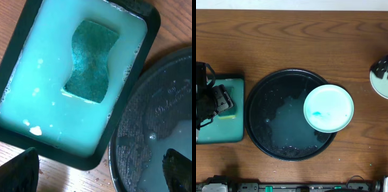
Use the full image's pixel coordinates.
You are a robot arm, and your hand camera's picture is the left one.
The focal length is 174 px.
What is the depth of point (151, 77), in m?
0.301
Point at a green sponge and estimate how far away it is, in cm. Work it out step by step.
Pixel: (91, 61)
Edge pixels: (82, 97), (98, 24)
Span in pixels = sqrt((98 - 82)**2 + (97 - 24)**2) = 75 px
Real span ~ 11.4 cm
Depth = focal length * real span / span in pixels = 174 * 11.4 / 75 = 26.4 cm
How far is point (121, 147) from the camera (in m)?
0.307
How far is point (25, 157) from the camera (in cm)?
8.1
